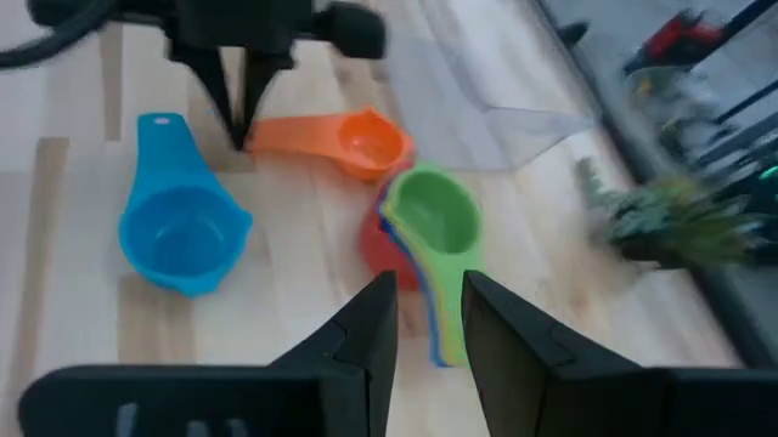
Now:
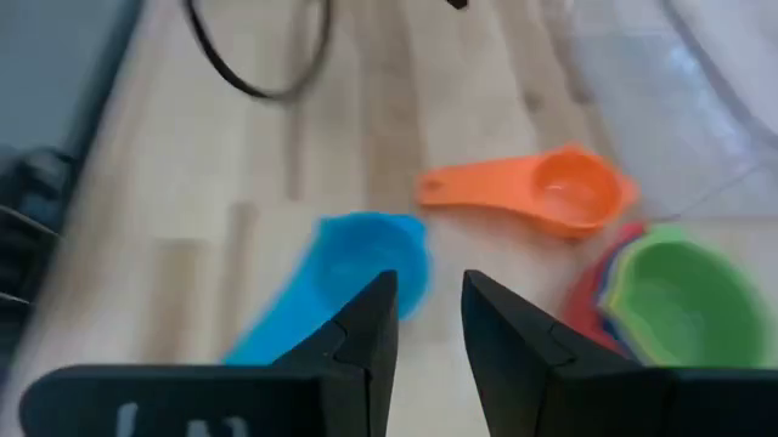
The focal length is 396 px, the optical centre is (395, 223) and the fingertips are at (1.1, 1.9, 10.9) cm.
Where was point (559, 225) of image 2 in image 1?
[361, 168]
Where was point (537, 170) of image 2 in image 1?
[345, 126]
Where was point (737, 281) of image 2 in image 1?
[462, 194]
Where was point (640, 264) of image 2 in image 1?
[406, 185]
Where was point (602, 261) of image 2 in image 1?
[384, 185]
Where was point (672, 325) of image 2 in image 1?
[425, 223]
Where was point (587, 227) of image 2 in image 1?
[381, 169]
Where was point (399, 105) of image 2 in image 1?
[228, 63]
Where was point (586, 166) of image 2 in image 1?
[380, 125]
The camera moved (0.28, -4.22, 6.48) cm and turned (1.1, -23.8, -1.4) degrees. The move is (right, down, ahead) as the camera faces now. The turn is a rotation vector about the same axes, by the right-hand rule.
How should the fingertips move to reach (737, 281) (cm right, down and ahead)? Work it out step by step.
In image 1: (462, 194)
Lens distortion: small
With the camera's turn undone = (462, 194) rotated by (-1.1, 23.8, 1.4) degrees = (657, 201)
Disparity in x = 657 - 737 = -80 px
Pixels from centre = 657 - 395 = 262 px
Depth = (focal length * move right - pixels from centre * move ahead) / disparity = (396 * 0.28 - 262 * 6.48) / (-80) = (110.88 - 1697.76) / (-80) = -1586.88 / (-80) = 19.8 cm
Right of the camera ~ 17.3 cm
Down from the camera ~ 2.9 cm
Offset = (right, down, depth) - fingertips = (17.3, 2.9, 19.8) - (1.1, 1.9, 10.9) = (16.2, 1.0, 8.9) cm
Would closing now pinch that exact spot? no
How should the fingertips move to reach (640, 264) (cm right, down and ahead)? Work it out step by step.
In image 1: (406, 185)
Lens distortion: small
With the camera's turn undone = (406, 185) rotated by (-1.1, 23.8, 1.4) degrees = (584, 192)
Disparity in y = 192 - 264 = -72 px
Pixels from centre = 192 - 223 = -31 px
Depth = (focal length * move down - pixels from centre * move ahead) / disparity = (396 * (-4.22) - (-31) * 6.48) / (-72) = (-1671.12 - (-200.88)) / (-72) = -1470.24 / (-72) = 20.4 cm
Right of the camera = (x - centre x) * depth / focal length = (640 - 395) * 20.4 / 396 = 12.6 cm
Down from the camera = (y - centre y) * depth / focal length = (264 - 223) * 20.4 / 396 = 2.1 cm
Offset = (right, down, depth) - fingertips = (12.6, 2.1, 20.4) - (1.1, 1.9, 10.9) = (11.5, 0.2, 9.5) cm
Would closing now pinch that exact spot? no
